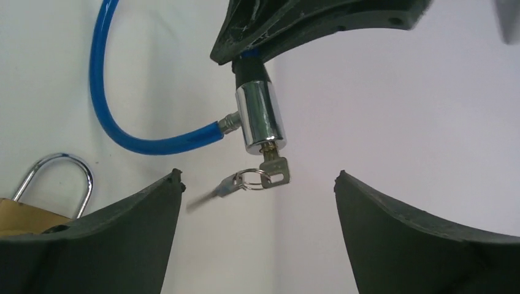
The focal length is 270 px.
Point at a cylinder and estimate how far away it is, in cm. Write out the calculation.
Pixel: (259, 110)
Endpoints: (241, 120), (279, 113)
Size in pixels = sqrt((279 - 241)**2 + (120 - 113)**2) = 39 px
Physical size ~ 2.3 cm
Depth = focal length * physical size / size in pixels = 270 * 2.3 / 39 = 15.9 cm
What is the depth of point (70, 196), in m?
0.229
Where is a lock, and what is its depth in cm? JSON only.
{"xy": [24, 218], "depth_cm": 18.6}
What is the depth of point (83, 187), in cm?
24.1
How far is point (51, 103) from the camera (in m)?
0.220
